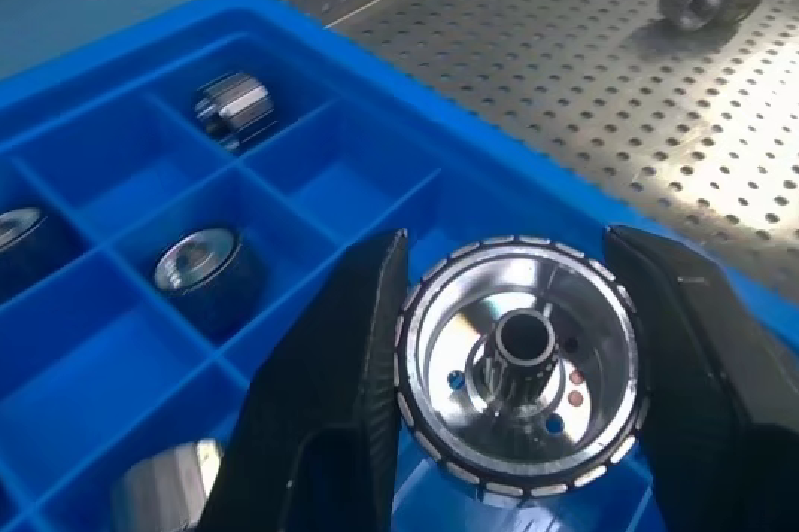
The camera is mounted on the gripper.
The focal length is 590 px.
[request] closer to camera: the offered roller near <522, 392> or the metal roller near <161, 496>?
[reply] The offered roller
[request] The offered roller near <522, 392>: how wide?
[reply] 34 mm
